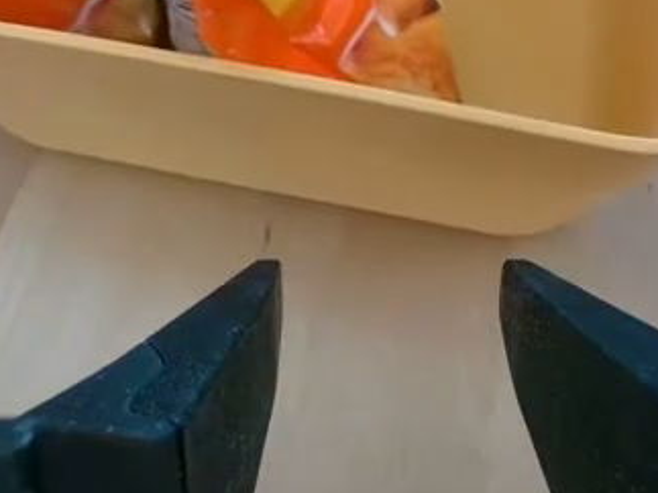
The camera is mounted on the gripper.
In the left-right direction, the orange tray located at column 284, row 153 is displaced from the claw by 2.0 centimetres to the left.
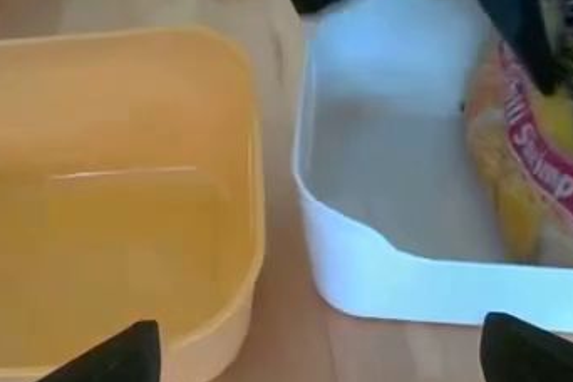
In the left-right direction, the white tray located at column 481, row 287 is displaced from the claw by 6.8 centimetres to the right.
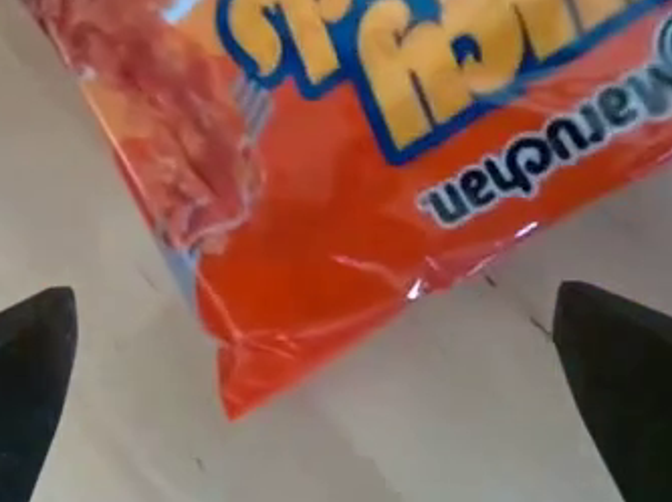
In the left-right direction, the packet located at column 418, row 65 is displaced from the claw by 1.6 centimetres to the right.
